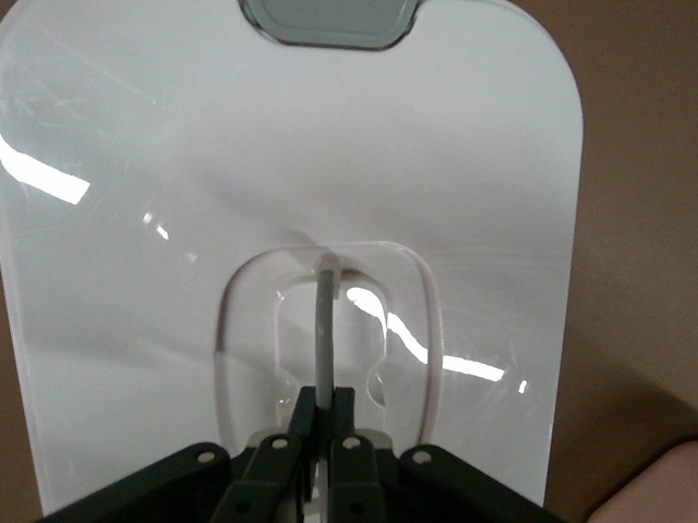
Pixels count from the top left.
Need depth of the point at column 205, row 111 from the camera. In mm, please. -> approximately 167 mm
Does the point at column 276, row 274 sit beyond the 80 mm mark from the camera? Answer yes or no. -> yes
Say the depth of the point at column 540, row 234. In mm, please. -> approximately 196 mm
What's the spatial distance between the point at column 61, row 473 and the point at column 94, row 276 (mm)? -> approximately 99 mm
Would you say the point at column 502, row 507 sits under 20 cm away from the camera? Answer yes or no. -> yes
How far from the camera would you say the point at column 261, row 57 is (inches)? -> approximately 6.3 in
